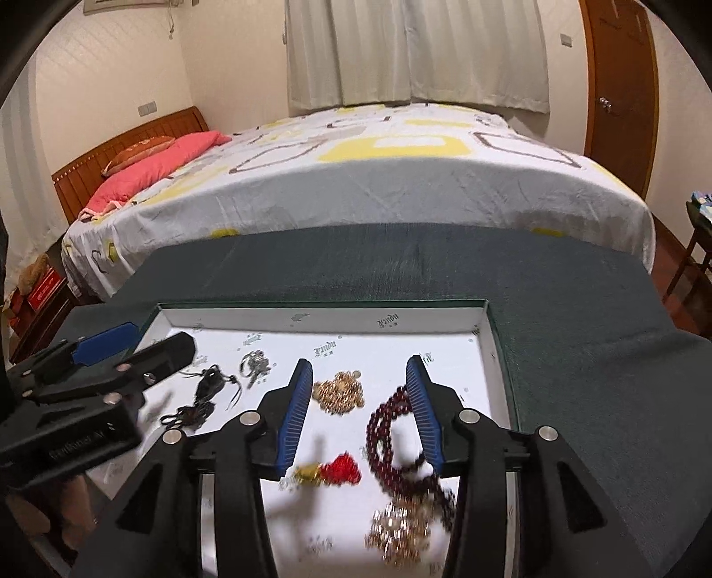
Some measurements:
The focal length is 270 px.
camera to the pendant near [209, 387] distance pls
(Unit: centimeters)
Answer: 19.2cm
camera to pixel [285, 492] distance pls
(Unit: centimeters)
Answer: 13.8cm
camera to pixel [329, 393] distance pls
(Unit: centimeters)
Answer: 18.5cm
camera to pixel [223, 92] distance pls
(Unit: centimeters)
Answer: 143.1cm
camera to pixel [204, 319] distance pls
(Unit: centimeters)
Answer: 24.7cm
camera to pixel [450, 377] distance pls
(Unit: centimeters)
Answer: 18.5cm
